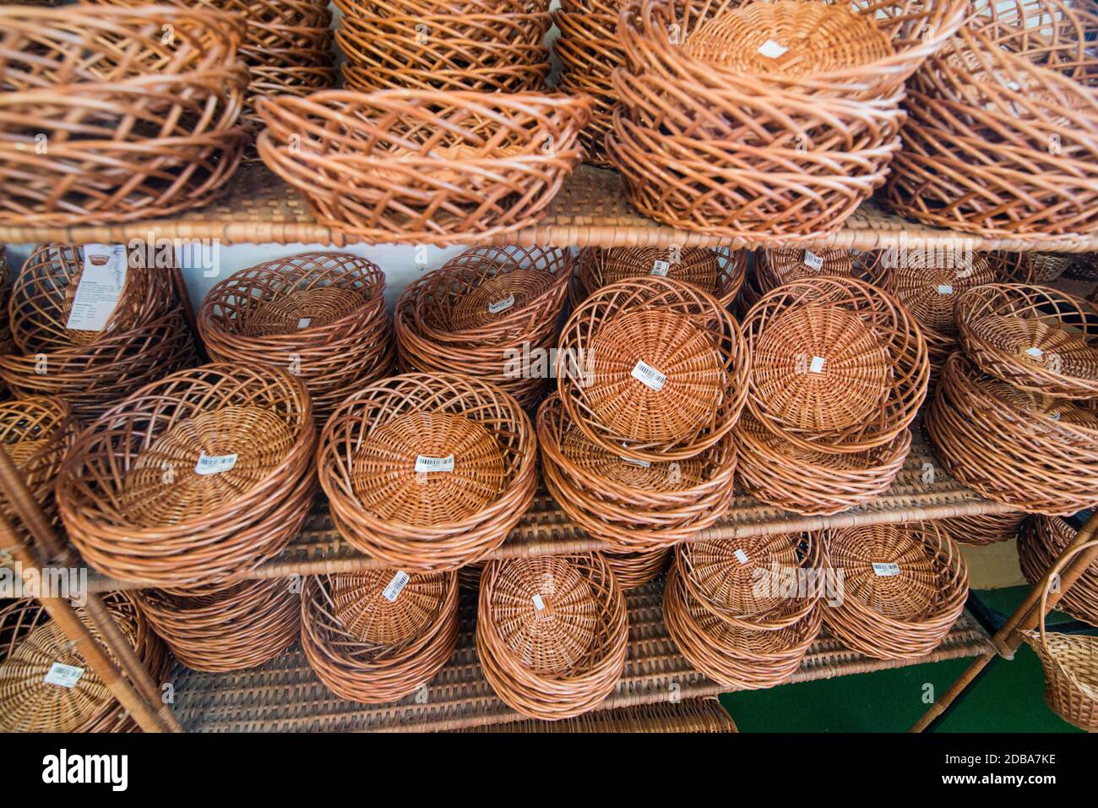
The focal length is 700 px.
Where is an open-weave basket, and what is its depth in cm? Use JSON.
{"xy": [425, 160], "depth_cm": 61.5}
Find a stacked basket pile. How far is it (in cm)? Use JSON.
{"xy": [828, 395], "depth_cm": 97.3}
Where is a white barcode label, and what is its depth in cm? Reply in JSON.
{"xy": [98, 287], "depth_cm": 92.8}
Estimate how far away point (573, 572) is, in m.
1.056
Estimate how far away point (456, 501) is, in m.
0.859
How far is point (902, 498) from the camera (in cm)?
96.8
